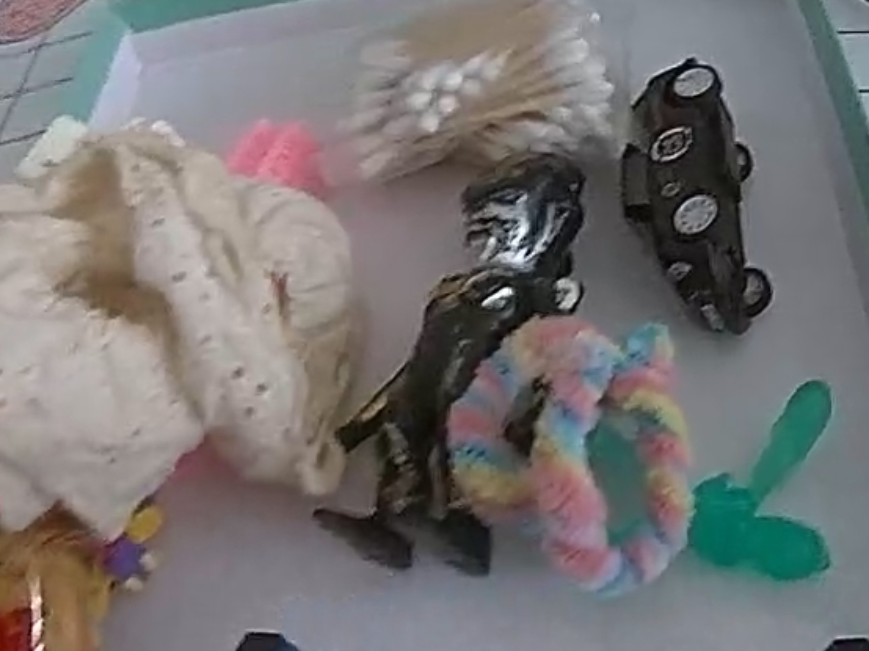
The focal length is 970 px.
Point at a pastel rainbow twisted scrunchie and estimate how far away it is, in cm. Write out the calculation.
Location: (570, 361)
Endpoints: (558, 316), (578, 586)
Span in pixels = √((578 − 558)² + (586 − 316)²) = 271 px
True span ≈ 5.2 cm
Distance = focal length × true span / span in pixels = 970 × 5.2 / 271 = 18.6 cm
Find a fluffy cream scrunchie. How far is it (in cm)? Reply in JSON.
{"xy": [124, 305], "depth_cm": 16.7}
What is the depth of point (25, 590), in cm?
15.7
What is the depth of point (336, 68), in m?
0.294
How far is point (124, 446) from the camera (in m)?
0.155
